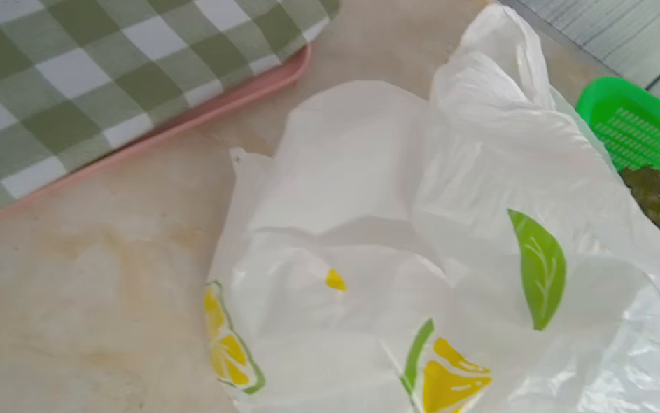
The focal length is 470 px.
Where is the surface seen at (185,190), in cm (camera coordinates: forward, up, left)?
(31.2, 0.8, 8.1)

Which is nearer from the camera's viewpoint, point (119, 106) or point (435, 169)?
point (435, 169)

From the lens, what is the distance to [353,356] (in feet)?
0.71

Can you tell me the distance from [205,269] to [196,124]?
0.08 metres

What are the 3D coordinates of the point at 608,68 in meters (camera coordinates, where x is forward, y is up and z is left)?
(0.510, 0.157, -0.336)

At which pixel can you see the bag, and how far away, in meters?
(452, 318), 0.227 meters

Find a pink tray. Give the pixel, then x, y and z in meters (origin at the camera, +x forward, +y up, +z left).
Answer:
(198, 116), at (0.315, 0.050, 0.074)

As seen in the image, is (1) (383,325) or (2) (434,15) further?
(2) (434,15)

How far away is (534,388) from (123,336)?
21.5cm

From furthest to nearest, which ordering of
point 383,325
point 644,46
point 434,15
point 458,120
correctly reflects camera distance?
1. point 644,46
2. point 434,15
3. point 458,120
4. point 383,325

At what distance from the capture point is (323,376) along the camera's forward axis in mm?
227

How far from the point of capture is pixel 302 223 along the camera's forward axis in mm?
238

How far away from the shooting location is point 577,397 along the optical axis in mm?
178

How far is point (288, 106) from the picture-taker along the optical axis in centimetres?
34.9

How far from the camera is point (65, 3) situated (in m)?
0.31

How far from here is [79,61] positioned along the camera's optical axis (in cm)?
30.1

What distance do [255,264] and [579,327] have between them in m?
0.15

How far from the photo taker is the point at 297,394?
241 mm

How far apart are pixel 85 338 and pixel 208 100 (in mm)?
141
